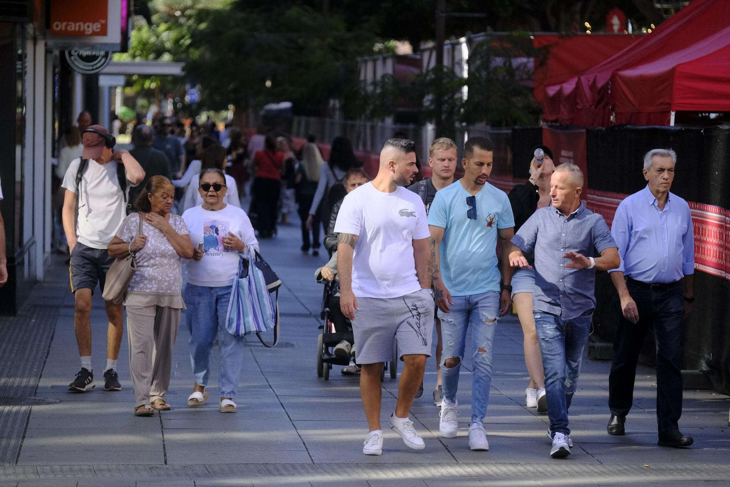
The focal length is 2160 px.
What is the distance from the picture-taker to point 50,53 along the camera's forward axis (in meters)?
29.3

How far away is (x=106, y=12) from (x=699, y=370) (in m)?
11.0

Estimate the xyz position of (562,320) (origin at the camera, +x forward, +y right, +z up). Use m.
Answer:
(12.70, 1.16, -0.45)

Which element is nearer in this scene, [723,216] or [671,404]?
[671,404]

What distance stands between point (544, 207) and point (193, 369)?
2988 mm

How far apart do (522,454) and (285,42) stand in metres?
49.4

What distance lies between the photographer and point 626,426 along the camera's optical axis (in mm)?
14430

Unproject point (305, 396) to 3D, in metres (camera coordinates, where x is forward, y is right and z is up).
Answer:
(15.76, -0.43, -1.11)

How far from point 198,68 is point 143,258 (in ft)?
171

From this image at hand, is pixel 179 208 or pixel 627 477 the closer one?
pixel 627 477

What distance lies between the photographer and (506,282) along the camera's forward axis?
44.7 feet

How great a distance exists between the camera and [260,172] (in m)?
38.0

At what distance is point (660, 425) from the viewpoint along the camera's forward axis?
43.8 feet

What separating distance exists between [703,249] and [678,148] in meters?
1.03

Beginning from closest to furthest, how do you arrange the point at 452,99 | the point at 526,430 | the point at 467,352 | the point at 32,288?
the point at 526,430
the point at 467,352
the point at 32,288
the point at 452,99

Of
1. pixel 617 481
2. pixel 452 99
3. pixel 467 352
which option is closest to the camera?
pixel 617 481

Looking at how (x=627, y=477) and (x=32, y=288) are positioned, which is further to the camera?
(x=32, y=288)

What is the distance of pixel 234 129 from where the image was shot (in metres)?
43.7

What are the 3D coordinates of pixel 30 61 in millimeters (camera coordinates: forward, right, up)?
(25469, -3935, 2140)

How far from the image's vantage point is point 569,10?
61.3 metres

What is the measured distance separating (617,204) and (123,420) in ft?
25.1

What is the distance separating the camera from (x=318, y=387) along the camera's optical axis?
1652cm

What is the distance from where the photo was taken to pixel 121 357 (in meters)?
18.3
